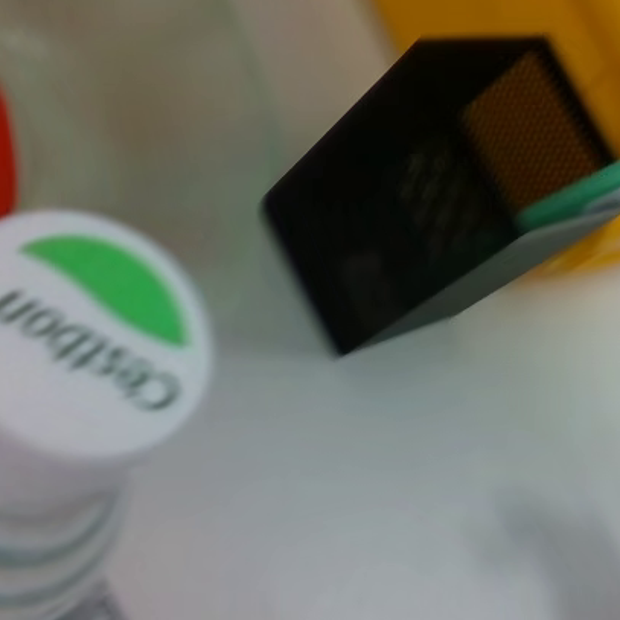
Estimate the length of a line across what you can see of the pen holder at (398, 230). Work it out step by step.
Real size ≈ 12.4 cm
Edges: (292, 261), (578, 96)
Apparent size = sqrt((578 - 292)^2 + (261 - 96)^2) = 330 px
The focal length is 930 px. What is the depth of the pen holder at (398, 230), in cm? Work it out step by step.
Depth = focal length * real size / apparent size = 930 * 12.4 / 330 = 34.9 cm
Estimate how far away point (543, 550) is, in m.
0.370
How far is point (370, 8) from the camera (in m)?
0.463
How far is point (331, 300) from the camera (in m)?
0.353
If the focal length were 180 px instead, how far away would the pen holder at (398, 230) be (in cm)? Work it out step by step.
Depth = focal length * real size / apparent size = 180 * 12.4 / 330 = 6.8 cm
